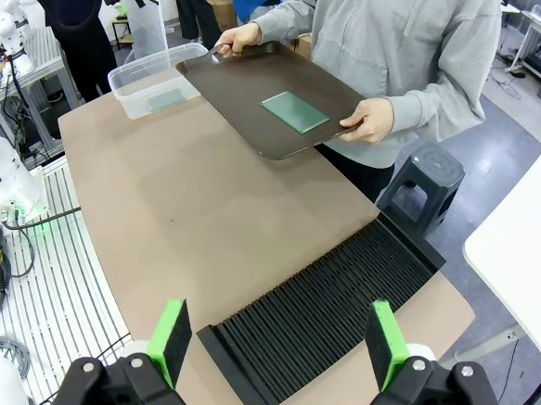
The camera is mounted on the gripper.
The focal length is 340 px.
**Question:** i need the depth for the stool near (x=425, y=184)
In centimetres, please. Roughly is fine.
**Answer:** The stool near (x=425, y=184) sits about 146 cm away.

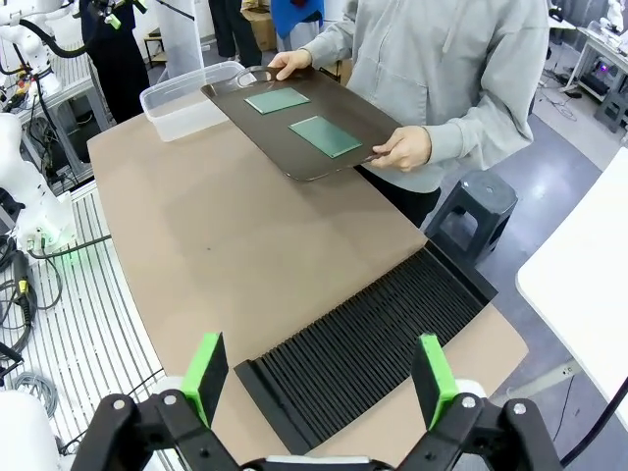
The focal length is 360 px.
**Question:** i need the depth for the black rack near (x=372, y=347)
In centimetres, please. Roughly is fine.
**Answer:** The black rack near (x=372, y=347) sits about 59 cm away.

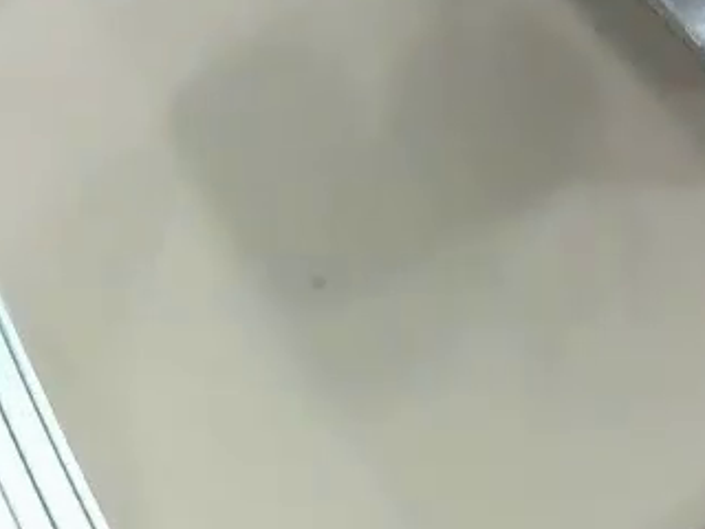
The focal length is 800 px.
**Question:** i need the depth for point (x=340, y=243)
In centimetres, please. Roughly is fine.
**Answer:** Point (x=340, y=243) sits about 49 cm away.

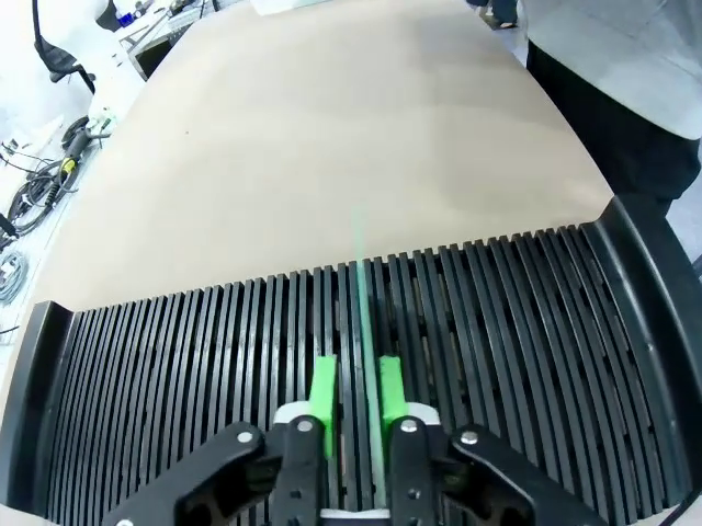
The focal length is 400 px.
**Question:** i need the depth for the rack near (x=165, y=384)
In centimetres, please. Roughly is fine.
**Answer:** The rack near (x=165, y=384) sits about 22 cm away.

